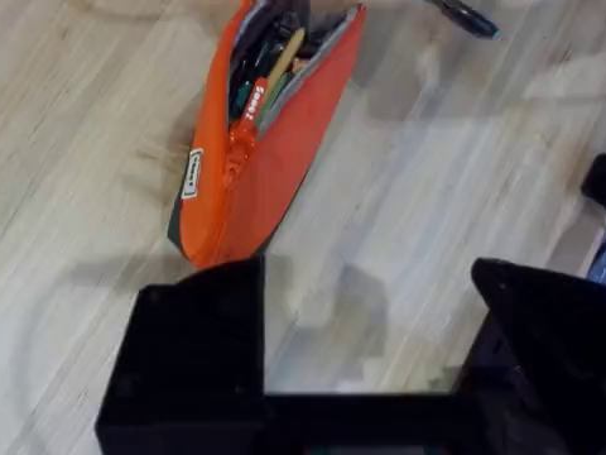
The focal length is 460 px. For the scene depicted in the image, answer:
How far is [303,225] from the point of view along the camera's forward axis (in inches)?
15.45

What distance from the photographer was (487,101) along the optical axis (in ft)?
1.478

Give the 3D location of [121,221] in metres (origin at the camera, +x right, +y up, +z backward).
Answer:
(-0.145, 0.005, -0.357)

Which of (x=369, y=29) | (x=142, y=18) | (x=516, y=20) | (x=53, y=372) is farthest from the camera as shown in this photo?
(x=516, y=20)

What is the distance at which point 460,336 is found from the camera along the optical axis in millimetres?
414

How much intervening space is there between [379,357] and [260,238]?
14.8cm

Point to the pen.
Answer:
[461,13]

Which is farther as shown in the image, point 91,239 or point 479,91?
point 479,91

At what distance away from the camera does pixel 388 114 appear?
1.392 feet

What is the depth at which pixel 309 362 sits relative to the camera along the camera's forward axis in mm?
379

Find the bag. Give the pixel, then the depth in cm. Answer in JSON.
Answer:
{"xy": [270, 151], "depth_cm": 30.9}

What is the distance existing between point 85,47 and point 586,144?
46.9cm

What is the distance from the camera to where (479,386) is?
39.5 cm

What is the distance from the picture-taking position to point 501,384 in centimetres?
40.4

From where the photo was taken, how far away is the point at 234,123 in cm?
30.0

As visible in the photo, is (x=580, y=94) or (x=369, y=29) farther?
(x=580, y=94)

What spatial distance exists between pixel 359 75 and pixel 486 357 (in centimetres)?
27.1

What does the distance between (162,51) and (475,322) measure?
0.359 metres

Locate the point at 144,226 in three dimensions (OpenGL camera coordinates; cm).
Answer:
(-12.8, 0.1, -36.1)
